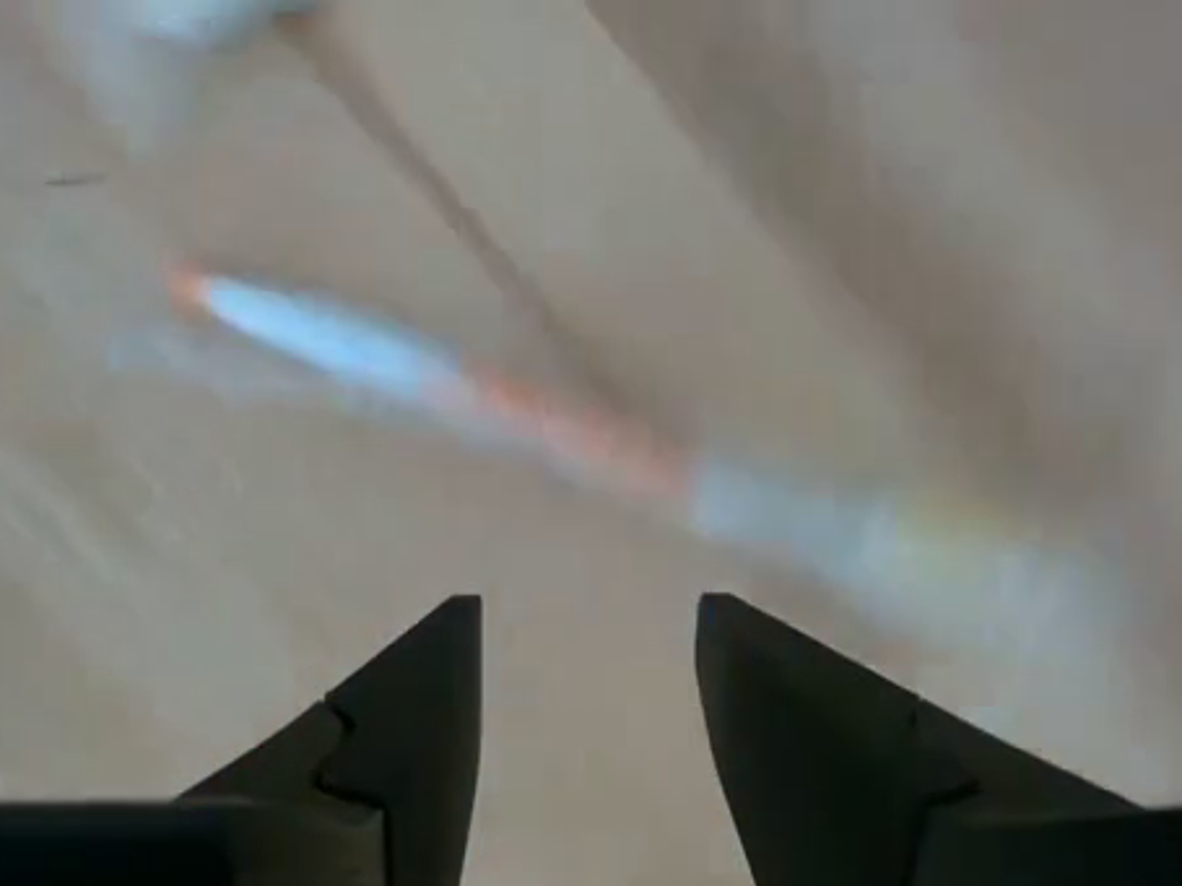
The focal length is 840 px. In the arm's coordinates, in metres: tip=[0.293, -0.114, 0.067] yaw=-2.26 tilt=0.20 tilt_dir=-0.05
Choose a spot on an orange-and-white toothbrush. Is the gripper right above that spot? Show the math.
Orange-and-white toothbrush: pixel (528, 427)
Going straight down, the gripper lands at: (597, 502)
Offset right in the image ≈ -0.015 m
Offset up in the image ≈ 0.016 m
Image right, in the arm's axes = (cos(yaw), sin(yaw)) = (cos(-2.26), sin(-2.26)) = (-0.636, -0.772)
Image up, in the arm's axes = (-sin(yaw), cos(yaw)) = (0.772, -0.636)
Move = offset right · image right + offset up · image up = -0.015 · (-0.636, -0.772) + 0.016 · (0.772, -0.636) = (0.022, 0.001) m
Goal = tip + move = (0.293, -0.114) + (0.022, 0.001) = (0.315, -0.113) m
Distance to move = √(0.022² + 0.001²) = 0.022 m
Lined up (within 0.02 m)? 0.022 ≥ 0.02, so no
